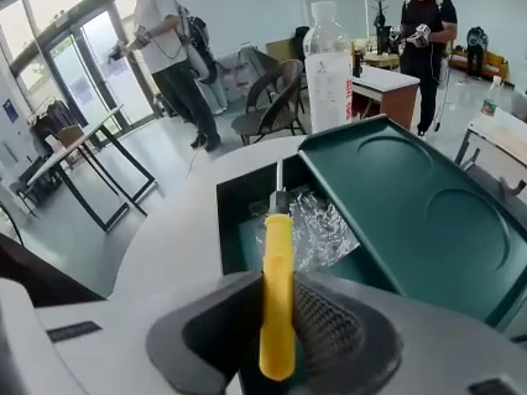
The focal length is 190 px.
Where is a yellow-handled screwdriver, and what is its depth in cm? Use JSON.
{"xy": [277, 291], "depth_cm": 9.5}
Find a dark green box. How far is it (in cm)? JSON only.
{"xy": [433, 203], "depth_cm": 14.3}
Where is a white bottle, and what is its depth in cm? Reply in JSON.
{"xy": [325, 69], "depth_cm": 21.2}
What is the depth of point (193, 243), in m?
0.251
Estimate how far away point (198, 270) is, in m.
0.220
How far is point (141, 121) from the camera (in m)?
3.456
